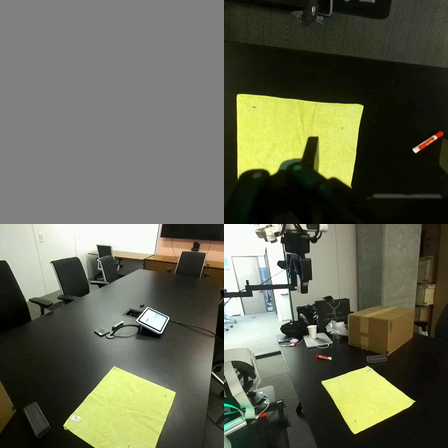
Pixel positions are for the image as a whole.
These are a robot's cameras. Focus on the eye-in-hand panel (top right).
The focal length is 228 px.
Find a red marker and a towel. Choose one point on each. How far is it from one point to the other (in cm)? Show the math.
Red marker: pixel (427, 142), depth ~ 79.1 cm
Towel: pixel (277, 131), depth ~ 66.6 cm
Gap across the image ~ 49.1 cm
Depth gap = 79.1 - 66.6 = 12.5 cm
Distance = sqrt(gap across the image**2 + depth gap**2) = sqrt(49.1**2 + 12.5**2) = 50.7 cm
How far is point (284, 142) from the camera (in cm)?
68.2
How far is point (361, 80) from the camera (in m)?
0.673
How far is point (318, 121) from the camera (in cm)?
68.5
